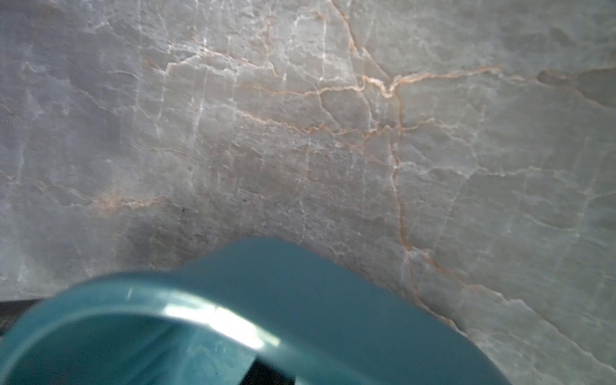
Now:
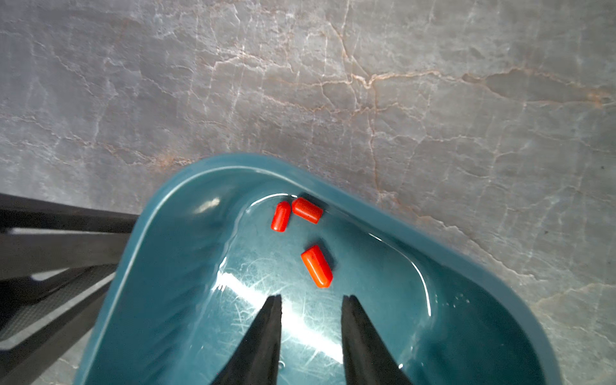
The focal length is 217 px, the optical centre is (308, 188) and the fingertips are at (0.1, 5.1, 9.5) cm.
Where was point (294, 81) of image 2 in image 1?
[278, 89]
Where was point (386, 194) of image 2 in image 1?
[417, 252]
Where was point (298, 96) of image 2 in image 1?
[286, 111]
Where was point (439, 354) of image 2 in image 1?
out of view
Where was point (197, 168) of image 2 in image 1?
[74, 303]
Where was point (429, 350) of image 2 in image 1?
out of view
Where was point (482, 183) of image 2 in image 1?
[566, 239]
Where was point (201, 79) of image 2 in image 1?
[150, 89]
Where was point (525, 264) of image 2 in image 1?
out of view
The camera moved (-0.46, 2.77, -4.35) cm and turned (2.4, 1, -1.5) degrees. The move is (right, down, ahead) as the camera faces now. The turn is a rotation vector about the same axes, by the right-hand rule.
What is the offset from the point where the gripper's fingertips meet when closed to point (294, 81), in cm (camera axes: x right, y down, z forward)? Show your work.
Match in image 1: (278, 89)
Lens distortion: small, but non-square pixels can throw off triangulation
Estimated depth ~ 14.3 cm
Right of the camera ~ -1.0 cm
Down from the camera ~ -6.6 cm
Offset = (right, down, depth) - fingertips = (-1.0, -6.6, 14.3) - (0.1, 5.1, 9.5) = (-1.1, -11.7, 4.8) cm
Between the fingers? no
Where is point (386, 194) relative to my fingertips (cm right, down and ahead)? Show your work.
Match in image 1: (417, 252)
Lens distortion: small
Without the rotation = (417, 252) rotated by (-2.4, -1, 1.5) degrees = (412, 264)
Shift in y = 264 - 194 = 70 px
Pixels from centre = 264 - 188 = 76 px
Depth = (focal length * move down - pixels from centre * move ahead) / shift = (217 * 2.77 - 76 * (-4.35)) / 70 = (601.09 - (-330.6)) / 70 = 931.69 / 70 = 13.3 cm
Right of the camera = (x - centre x) * depth / focal length = (386 - 308) * 13.3 / 217 = 4.8 cm
Down from the camera = (y - centre y) * depth / focal length = (194 - 188) * 13.3 / 217 = 0.4 cm
Offset = (right, down, depth) - fingertips = (4.8, 0.4, 13.3) - (0.1, 5.1, 9.5) = (4.7, -4.7, 3.8) cm
Between the fingers? no
